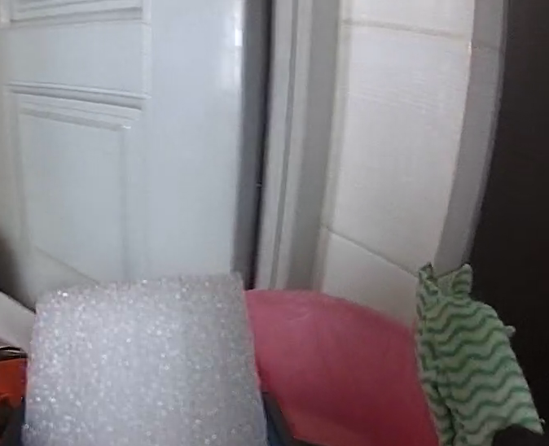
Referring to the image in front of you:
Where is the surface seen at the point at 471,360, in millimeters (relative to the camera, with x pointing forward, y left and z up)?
(172, -75, -48)

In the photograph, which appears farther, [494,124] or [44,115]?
[44,115]

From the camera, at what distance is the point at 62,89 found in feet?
3.205

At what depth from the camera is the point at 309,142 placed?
69.9 centimetres

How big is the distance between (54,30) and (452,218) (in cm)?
85.4

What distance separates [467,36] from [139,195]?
647 mm

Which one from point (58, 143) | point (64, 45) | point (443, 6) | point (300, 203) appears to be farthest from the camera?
point (58, 143)

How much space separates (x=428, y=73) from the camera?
1.901ft

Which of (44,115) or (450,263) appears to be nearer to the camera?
(450,263)

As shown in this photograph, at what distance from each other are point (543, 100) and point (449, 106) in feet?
0.392

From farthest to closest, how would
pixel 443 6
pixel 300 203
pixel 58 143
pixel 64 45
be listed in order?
pixel 58 143, pixel 64 45, pixel 300 203, pixel 443 6

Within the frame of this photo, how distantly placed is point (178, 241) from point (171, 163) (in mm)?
143

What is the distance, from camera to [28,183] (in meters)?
1.159

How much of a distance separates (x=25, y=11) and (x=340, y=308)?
39.66 inches

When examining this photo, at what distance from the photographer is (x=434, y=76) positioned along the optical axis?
1.885ft

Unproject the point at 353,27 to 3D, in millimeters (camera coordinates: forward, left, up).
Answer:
(647, -119, 265)

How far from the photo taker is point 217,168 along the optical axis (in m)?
0.804

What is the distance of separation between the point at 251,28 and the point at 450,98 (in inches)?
12.30

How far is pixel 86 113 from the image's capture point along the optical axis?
0.950 metres

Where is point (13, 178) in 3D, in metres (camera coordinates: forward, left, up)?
(1.200, 0.681, 0.132)

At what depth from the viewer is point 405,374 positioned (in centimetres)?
37.9

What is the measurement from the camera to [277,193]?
0.766 meters

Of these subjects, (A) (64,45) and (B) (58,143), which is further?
(B) (58,143)
